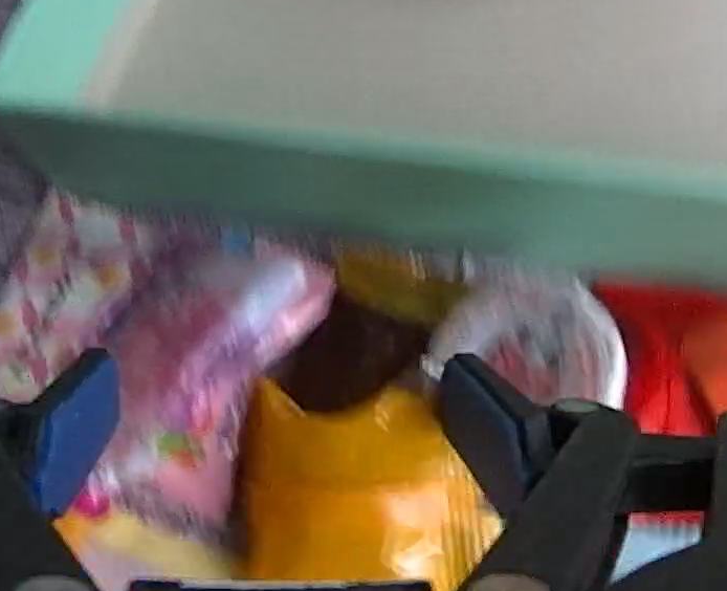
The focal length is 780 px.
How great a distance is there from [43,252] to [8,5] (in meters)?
0.14

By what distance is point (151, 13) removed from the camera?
0.28 metres

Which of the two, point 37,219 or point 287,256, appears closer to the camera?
point 287,256

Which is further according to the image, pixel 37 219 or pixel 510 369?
pixel 37 219

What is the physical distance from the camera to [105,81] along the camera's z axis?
259 millimetres

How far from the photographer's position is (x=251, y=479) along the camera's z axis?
18.0 cm

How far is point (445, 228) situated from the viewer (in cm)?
18.9

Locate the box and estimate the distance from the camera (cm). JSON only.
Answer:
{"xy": [458, 192], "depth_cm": 17.0}

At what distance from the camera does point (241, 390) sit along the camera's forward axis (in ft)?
0.65

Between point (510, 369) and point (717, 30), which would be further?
point (717, 30)

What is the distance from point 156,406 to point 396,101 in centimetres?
11.8

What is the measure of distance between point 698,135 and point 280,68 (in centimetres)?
13.7

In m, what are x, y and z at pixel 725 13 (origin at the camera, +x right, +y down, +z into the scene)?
(0.121, -0.087, 0.223)

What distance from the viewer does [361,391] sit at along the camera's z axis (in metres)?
0.20

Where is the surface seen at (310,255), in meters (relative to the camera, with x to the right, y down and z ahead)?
(-0.015, -0.011, 0.218)

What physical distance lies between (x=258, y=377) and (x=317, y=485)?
42 millimetres

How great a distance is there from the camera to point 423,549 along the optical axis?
0.16m

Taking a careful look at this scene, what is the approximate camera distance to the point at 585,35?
0.758 ft

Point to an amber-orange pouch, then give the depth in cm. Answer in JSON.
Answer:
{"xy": [353, 485], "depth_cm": 16.1}
